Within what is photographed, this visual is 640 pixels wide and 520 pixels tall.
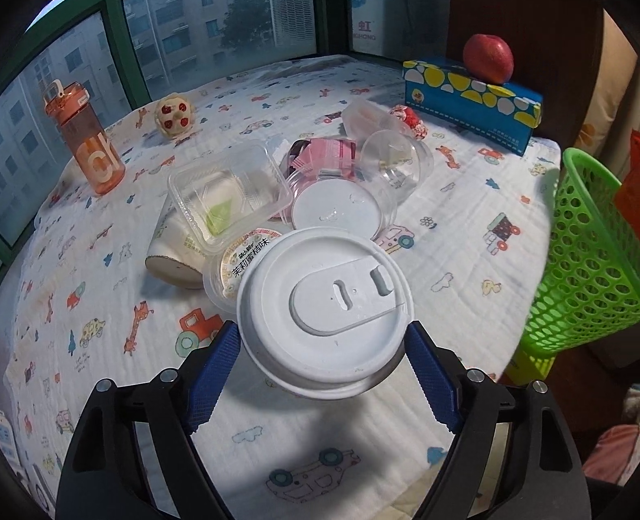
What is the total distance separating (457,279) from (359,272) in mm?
98

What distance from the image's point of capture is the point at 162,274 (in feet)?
0.550

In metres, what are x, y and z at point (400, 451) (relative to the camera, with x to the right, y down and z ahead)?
(0.046, 0.110, 0.107)

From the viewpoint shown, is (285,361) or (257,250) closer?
(285,361)

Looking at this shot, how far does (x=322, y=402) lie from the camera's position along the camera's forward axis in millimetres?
131

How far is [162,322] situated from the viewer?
17.1 cm

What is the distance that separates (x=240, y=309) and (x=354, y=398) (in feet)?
0.275

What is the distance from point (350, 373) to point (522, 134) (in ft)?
1.224

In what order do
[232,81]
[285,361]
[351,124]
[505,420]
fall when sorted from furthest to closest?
[232,81]
[351,124]
[285,361]
[505,420]

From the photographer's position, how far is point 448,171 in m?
0.241

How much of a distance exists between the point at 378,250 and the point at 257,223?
0.092 m

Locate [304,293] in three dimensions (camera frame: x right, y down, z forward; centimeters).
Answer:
(-0.7, 1.5, 11.0)

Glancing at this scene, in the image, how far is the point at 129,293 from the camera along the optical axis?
0.622ft

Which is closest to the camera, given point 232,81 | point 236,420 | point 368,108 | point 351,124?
point 236,420

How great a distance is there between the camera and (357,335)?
0.104m

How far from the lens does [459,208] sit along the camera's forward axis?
0.208 m

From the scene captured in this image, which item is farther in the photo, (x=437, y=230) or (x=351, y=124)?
(x=351, y=124)

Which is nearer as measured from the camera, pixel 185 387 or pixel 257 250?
pixel 185 387

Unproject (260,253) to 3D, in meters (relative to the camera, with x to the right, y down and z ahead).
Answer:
(-0.030, -0.003, 0.123)

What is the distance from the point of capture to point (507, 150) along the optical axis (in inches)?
10.34

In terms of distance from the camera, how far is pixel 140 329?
0.168 m

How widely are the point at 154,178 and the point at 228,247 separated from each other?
249 millimetres

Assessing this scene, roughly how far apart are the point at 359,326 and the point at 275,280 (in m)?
0.042
